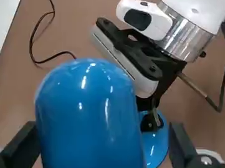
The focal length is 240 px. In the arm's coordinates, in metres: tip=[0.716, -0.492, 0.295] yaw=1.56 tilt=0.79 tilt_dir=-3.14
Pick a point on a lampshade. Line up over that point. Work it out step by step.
Lampshade: pixel (86, 126)
Going straight down, the gripper lands at: (105, 127)
Error right in the image ≈ -0.007 m
Error up in the image ≈ -0.011 m
Image right, in the arm's axes = (cos(yaw), sin(yaw)) = (cos(1.56), sin(1.56)) = (0.011, 1.000)
Image up, in the arm's axes = (-sin(yaw), cos(yaw)) = (-1.000, 0.011)
Move = error right × image right + error up × image up = -0.007 × (0.011, 1.000) + (-0.011) × (-1.000, 0.011) = (0.011, -0.007) m
Goal = tip + move = (0.716, -0.492) + (0.011, -0.007) = (0.727, -0.499) m
Length of the move = √(0.011² + (-0.007)²) = 0.013 m
Lined up to begin with (within 0.02 m)? 0.013 < 0.02, so yes
